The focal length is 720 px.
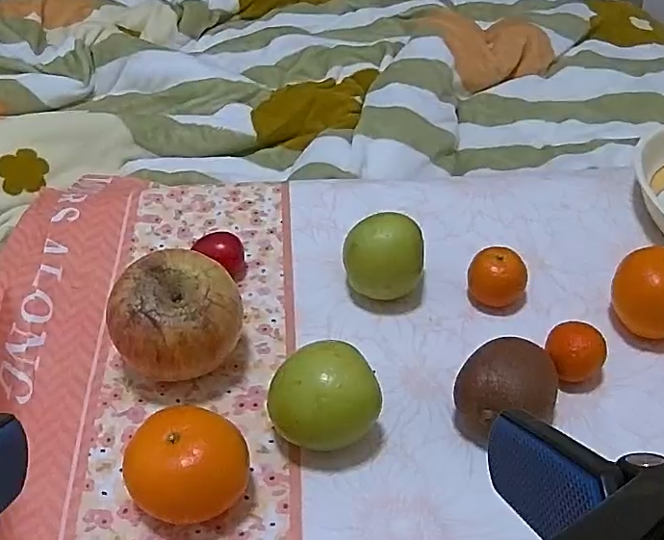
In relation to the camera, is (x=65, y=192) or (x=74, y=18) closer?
(x=65, y=192)

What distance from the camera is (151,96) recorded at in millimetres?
989

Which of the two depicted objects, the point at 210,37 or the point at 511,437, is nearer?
the point at 511,437

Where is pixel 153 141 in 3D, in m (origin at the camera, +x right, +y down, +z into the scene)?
(-0.225, -0.164, 0.887)

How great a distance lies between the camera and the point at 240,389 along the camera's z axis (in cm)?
39.0

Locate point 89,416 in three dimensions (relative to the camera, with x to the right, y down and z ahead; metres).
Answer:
(-0.130, 0.080, 0.371)

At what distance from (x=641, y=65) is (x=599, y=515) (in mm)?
1176

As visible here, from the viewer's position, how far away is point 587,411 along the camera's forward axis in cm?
38.2

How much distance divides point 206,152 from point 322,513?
638 mm

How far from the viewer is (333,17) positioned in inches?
47.36

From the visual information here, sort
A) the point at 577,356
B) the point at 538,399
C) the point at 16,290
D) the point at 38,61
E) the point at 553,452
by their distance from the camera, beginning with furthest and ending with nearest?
the point at 38,61
the point at 16,290
the point at 577,356
the point at 538,399
the point at 553,452

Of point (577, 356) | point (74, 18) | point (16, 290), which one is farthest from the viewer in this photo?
point (74, 18)

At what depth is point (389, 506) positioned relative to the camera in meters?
0.338

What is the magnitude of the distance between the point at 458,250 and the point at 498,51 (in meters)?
0.709

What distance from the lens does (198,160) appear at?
2.893ft

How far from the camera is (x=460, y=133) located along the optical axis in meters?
0.971

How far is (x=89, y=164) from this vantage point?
85.8cm

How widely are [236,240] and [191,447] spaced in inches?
6.71

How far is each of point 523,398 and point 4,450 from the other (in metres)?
0.273

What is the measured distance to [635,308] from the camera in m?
0.405

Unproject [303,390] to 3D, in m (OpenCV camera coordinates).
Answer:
(-0.013, 0.057, 0.337)

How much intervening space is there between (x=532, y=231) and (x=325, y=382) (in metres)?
0.231

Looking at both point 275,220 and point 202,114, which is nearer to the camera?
point 275,220
